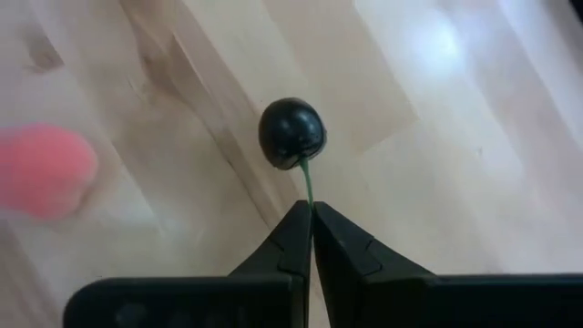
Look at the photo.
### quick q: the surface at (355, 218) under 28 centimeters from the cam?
yes

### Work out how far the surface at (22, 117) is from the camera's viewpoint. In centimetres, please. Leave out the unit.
11.4

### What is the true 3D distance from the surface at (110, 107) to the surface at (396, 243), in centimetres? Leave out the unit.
14.4

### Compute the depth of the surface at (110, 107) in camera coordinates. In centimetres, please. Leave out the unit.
12.2

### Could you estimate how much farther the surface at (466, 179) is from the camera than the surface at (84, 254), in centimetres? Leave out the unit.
4.7

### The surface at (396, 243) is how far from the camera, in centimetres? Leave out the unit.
14.7

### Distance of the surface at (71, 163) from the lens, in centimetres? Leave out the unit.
11.4

